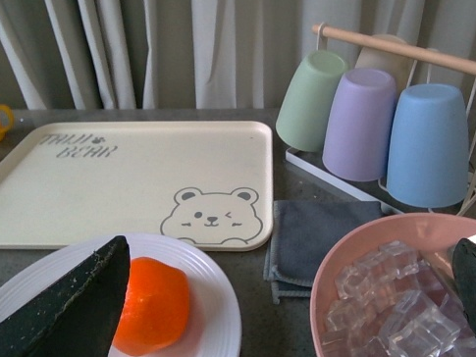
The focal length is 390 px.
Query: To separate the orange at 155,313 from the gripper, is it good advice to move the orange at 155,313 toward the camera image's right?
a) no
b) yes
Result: a
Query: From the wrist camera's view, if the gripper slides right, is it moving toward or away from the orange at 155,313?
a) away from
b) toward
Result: a
